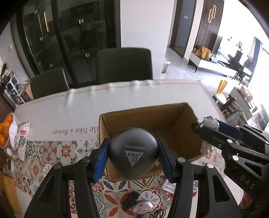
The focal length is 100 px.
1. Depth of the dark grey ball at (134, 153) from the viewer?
In camera coordinates, the dark grey ball at (134, 153) has a depth of 97 mm.
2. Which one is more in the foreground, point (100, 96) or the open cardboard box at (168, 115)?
Between point (100, 96) and the open cardboard box at (168, 115), the one that comes first in depth is the open cardboard box at (168, 115).
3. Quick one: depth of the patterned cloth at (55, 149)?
Measured from the camera, the patterned cloth at (55, 149) is 314 mm away.
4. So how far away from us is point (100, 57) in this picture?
The scene depth at point (100, 57) is 571 mm.
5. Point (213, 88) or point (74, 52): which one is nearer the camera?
Of point (213, 88) and point (74, 52), nearest the camera position is point (74, 52).
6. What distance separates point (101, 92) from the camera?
By my estimate, point (101, 92) is 487 mm from the camera.
